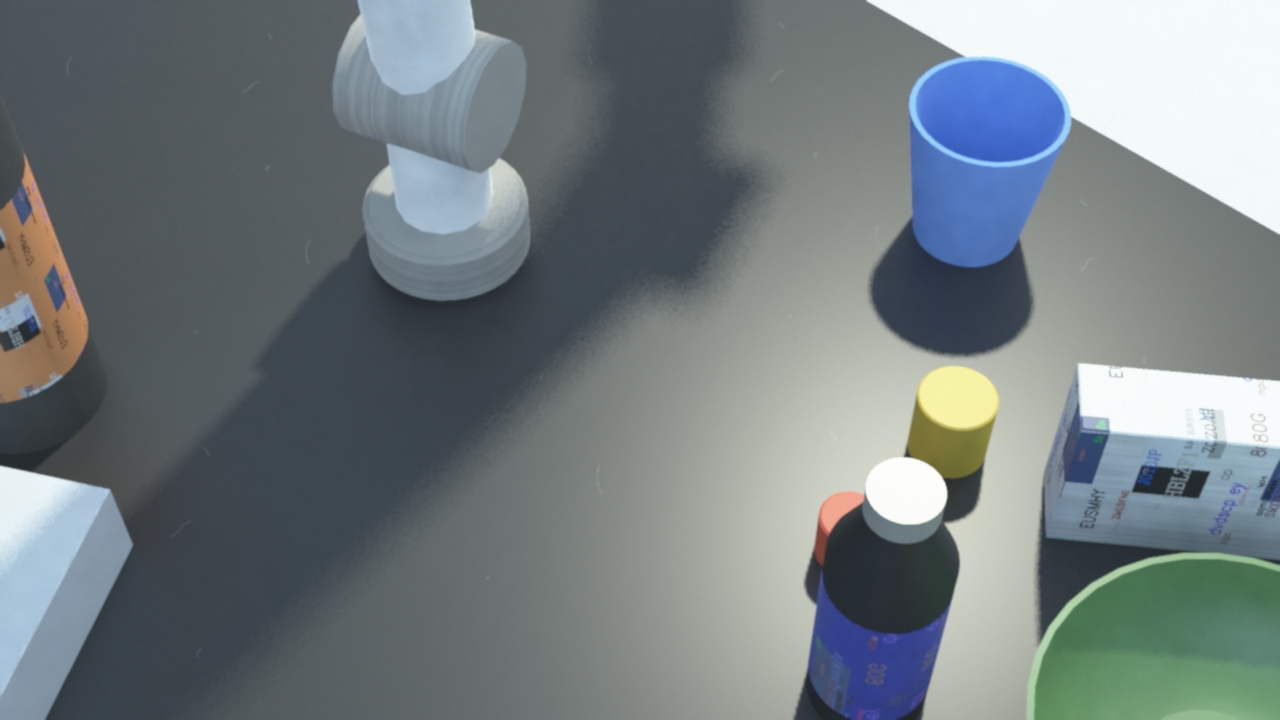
- Calculate the distance from the spot at 1164,414 to the cylinder at 953,421. Use cm.
- Best guess: 9.8 centimeters.
- In this picture, how far from the camera is the cylinder at 953,421 (cm)?
- The cylinder at 953,421 sits about 80.8 centimeters away.
- Can you tell how far the bottle at 883,598 is from the camera (cm)?
- 66.8 centimeters from the camera.
- Range to the spot at 1031,698 (cm)?
- It's roughly 70.9 centimeters from the lens.
- Looking at this photo, what's the depth of the cup at 987,128 (cm)?
- About 92.3 centimeters from the camera.
- Report the depth value at the spot at 1135,138. Use cm.
- Somewhere near 186.8 centimeters.
- Does the spot at 873,650 or the spot at 663,580 sit farther from the camera?
- The spot at 663,580 is the more distant one.
- If I'm looking through this camera, how far away is the spot at 1254,402 (cm)?
- It's roughly 75.8 centimeters from the lens.
